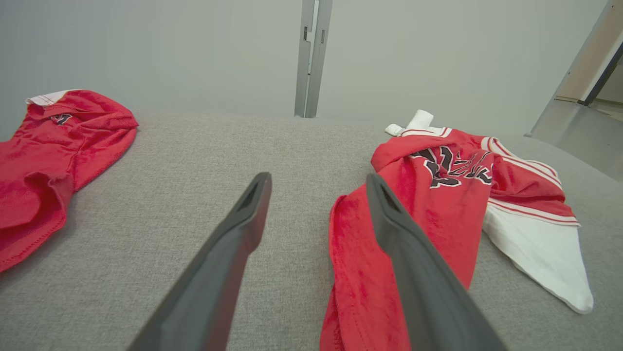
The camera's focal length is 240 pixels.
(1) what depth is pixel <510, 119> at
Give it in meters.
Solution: 0.952 m
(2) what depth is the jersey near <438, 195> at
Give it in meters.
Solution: 0.243 m
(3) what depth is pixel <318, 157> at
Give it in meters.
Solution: 0.332 m
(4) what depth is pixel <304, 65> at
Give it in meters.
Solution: 0.721 m
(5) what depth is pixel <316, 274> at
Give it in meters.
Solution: 0.196 m
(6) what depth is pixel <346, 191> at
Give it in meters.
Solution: 0.278 m
